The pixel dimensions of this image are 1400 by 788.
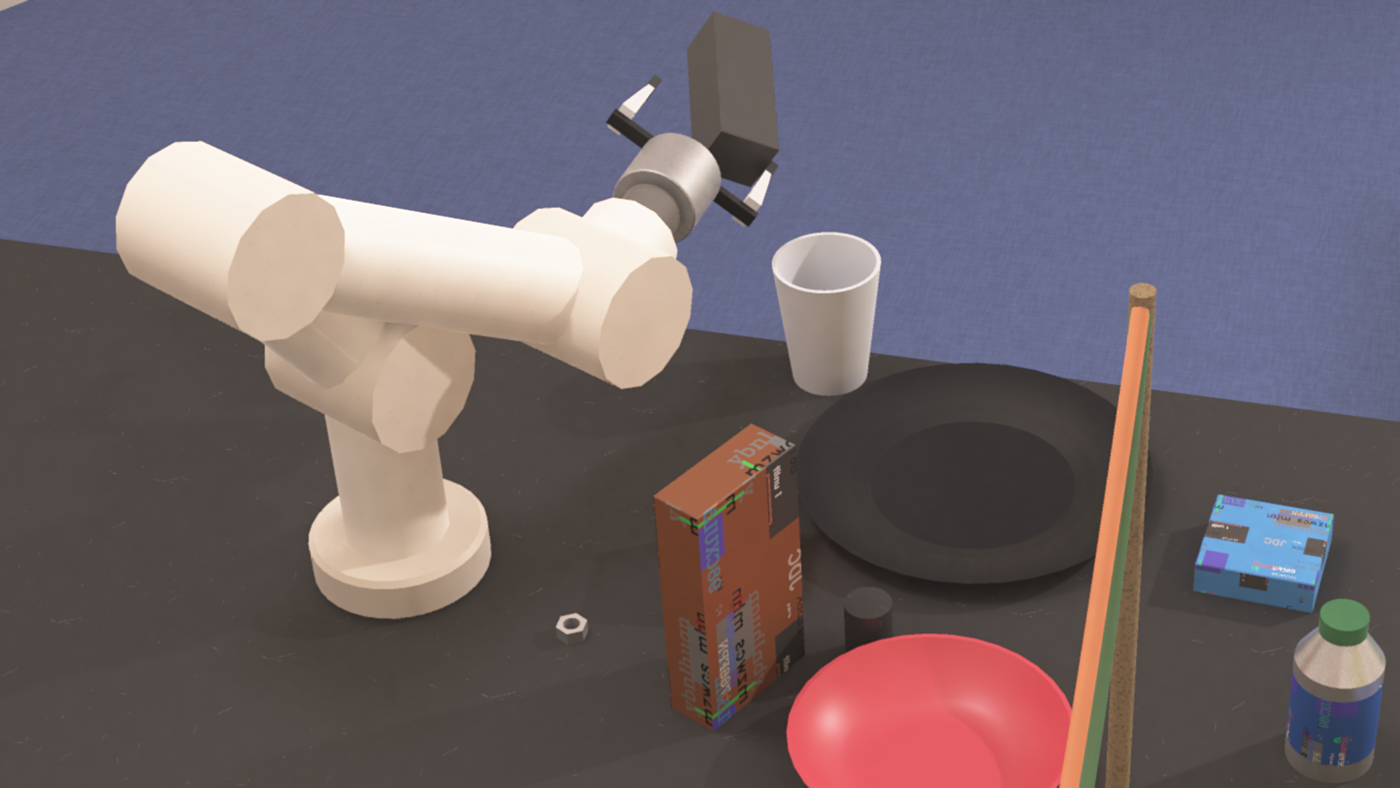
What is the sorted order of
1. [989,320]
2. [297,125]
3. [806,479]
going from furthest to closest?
[297,125] > [989,320] > [806,479]

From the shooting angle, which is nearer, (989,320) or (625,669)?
(625,669)

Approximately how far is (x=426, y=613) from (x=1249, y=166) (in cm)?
234.0

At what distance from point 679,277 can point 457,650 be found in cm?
30.1

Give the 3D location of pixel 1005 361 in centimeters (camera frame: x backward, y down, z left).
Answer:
(-356.7, -4.4, -41.2)

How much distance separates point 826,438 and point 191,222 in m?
0.561

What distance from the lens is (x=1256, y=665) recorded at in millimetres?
1779

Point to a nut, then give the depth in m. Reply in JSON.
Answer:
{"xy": [576, 628], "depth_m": 1.833}

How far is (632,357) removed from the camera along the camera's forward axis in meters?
1.822

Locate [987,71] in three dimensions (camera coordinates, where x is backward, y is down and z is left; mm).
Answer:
(-4192, -511, -455)

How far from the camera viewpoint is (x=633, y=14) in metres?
4.409

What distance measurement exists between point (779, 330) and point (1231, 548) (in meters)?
1.846

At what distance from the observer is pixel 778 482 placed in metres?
1.705

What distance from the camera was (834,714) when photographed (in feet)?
5.714

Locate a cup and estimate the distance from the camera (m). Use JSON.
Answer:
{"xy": [827, 309], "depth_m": 1.988}

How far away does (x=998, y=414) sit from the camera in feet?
6.586

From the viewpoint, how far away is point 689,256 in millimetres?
3816

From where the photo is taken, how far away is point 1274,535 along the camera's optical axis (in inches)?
72.69

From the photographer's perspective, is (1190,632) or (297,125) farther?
(297,125)
